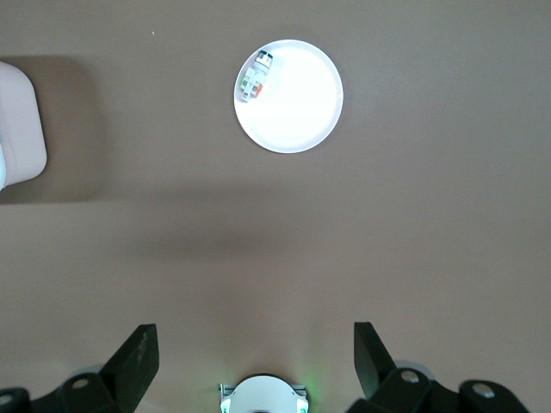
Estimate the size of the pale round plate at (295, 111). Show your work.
Actual size ≈ 18.4 cm
Opposite edges: (288, 40), (288, 152)
Size in the image = 152 - 40 = 112 px
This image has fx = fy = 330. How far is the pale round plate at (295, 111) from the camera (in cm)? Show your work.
Distance from the camera = focal length * actual size / size in the image = 330 * 18.4 / 112 = 54.2 cm
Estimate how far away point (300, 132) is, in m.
0.585
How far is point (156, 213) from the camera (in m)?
0.628
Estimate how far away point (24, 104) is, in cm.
53.9
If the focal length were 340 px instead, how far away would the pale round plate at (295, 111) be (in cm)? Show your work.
Distance from the camera = focal length * actual size / size in the image = 340 * 18.4 / 112 = 55.9 cm
